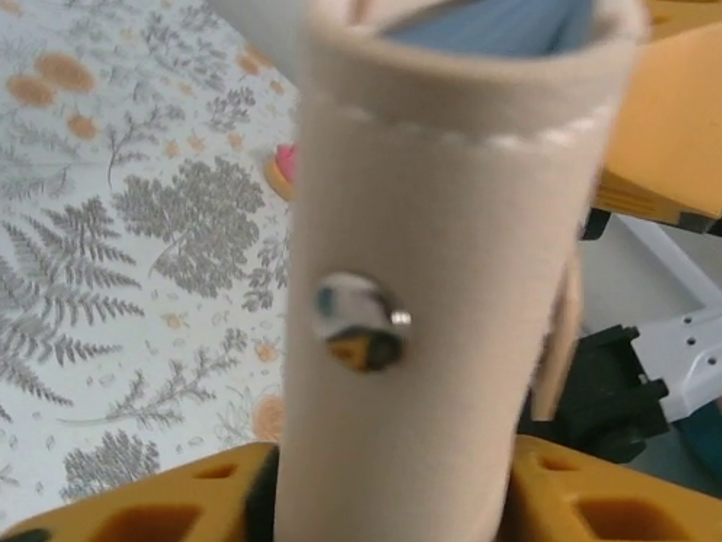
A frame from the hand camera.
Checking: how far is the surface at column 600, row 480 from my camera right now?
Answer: 7.4 cm
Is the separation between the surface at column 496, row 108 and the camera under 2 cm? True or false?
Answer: False
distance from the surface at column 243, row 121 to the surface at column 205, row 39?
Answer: 11.6 cm
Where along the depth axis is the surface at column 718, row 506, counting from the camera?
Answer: 6.7 cm
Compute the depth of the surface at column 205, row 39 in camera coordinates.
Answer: 58.6 cm
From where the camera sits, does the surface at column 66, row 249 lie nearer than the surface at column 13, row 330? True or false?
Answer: False
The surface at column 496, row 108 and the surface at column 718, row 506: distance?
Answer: 5.7 cm
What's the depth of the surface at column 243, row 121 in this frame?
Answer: 54.3 cm
